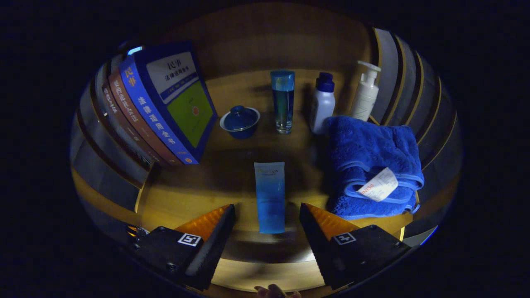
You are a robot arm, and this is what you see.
Input: Set the gripper width for the blue squeeze tube at (267,170): how wide is it? Roughly is fine. Reply in plain English.
Output: From the image, the width of the blue squeeze tube at (267,170) is estimated at 0.04 m.
Input: Which has more distance from the camera: the blue squeeze tube at (267,170) or the paper tag at (378,189)? Reply in plain English.
Output: Of the paper tag at (378,189) and the blue squeeze tube at (267,170), the more distant from the viewpoint is the blue squeeze tube.
Input: Estimate the camera's range to the white pump bottle at (367,89). Roughly is fine. Reply in plain English.
Output: The white pump bottle at (367,89) lies at roughly 0.16 m from the camera.
Input: If you measured straight from the blue squeeze tube at (267,170) to the blue cap at (282,77) with a ruler, what would you get? Roughly is fine. Reply in plain English.
Output: The vector from the blue squeeze tube at (267,170) to the blue cap at (282,77) has a length of 0.16 m.
